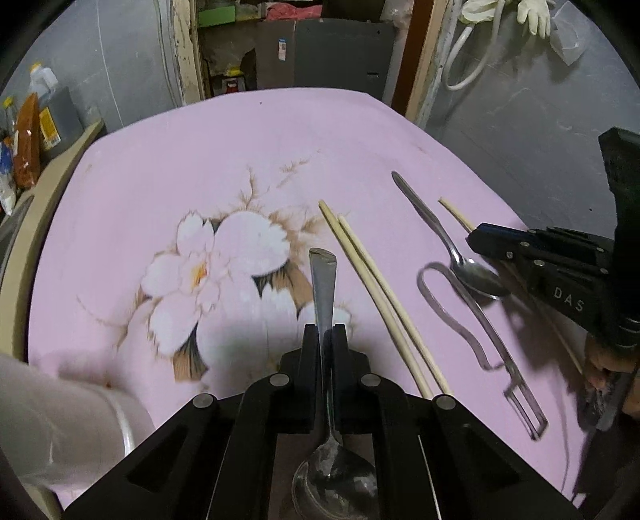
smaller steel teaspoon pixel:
[452, 243]
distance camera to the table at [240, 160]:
19.0 cm
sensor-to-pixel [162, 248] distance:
14.0 cm
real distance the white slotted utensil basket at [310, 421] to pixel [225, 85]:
no white slotted utensil basket in this image
